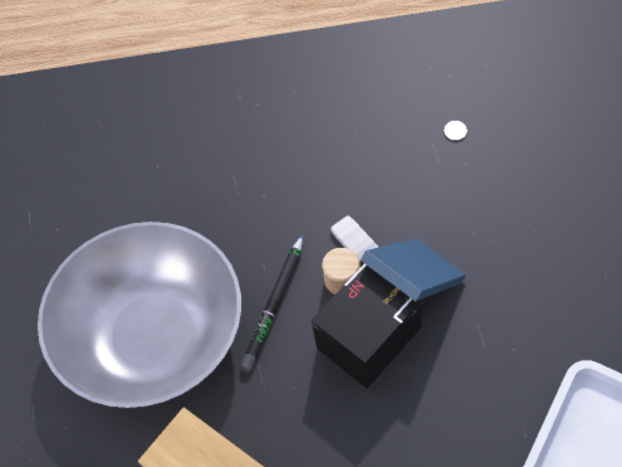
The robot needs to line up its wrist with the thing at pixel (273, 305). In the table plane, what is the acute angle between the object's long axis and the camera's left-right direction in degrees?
69
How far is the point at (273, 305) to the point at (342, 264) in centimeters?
6.2
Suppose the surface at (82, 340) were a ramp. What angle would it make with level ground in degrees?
42
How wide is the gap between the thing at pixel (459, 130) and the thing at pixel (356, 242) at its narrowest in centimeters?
11.4
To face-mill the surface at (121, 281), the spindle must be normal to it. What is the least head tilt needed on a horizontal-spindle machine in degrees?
51
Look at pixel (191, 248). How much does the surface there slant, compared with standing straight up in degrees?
31
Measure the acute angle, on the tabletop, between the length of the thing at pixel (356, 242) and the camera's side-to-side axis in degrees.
53
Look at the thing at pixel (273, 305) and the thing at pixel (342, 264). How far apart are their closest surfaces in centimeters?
2.4
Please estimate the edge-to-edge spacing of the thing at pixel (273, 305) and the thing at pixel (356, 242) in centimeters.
2.3
